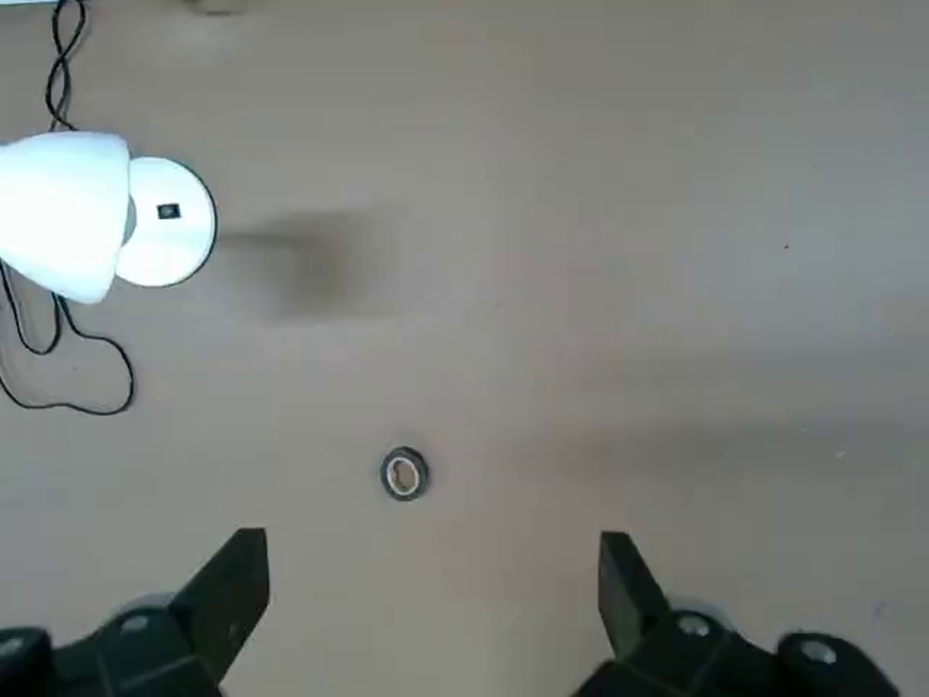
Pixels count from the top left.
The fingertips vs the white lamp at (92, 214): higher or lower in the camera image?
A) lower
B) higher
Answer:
A) lower
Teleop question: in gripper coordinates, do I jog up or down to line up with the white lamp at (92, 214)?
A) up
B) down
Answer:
A) up
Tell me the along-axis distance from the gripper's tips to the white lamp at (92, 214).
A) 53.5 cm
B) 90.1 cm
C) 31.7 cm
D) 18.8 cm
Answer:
D) 18.8 cm
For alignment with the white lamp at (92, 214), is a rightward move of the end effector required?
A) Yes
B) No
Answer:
B) No
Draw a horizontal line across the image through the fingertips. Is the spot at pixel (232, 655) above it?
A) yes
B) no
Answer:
B) no
